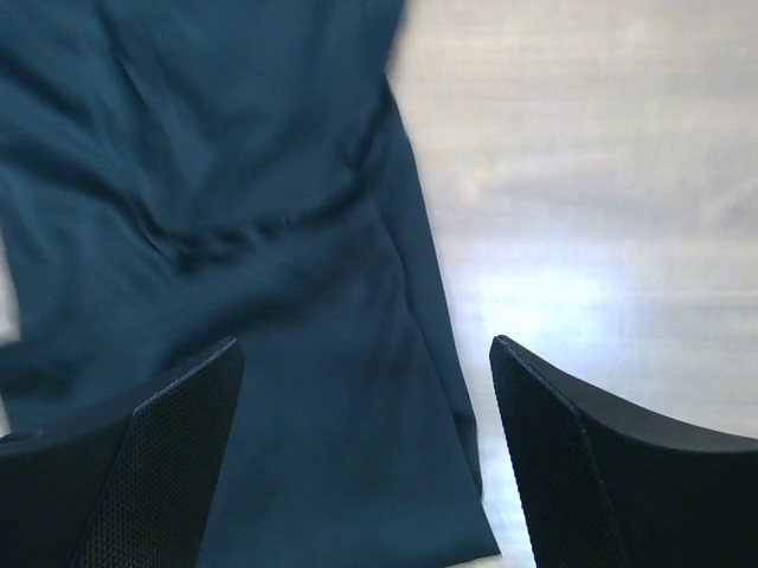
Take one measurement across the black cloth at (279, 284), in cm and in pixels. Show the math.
Real span ≈ 24.5 cm
Endpoints: (15, 284), (441, 284)
Apparent span = 441 - 15 = 426 px
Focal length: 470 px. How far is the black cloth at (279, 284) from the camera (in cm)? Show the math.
Distance = focal length × real span / apparent span = 470 × 24.5 / 426 = 27.0 cm
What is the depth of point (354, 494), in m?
0.245
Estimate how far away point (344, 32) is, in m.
0.260
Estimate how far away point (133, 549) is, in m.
0.086
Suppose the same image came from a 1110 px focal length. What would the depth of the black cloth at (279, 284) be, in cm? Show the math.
Distance = focal length × real span / apparent span = 1110 × 24.5 / 426 = 63.8 cm
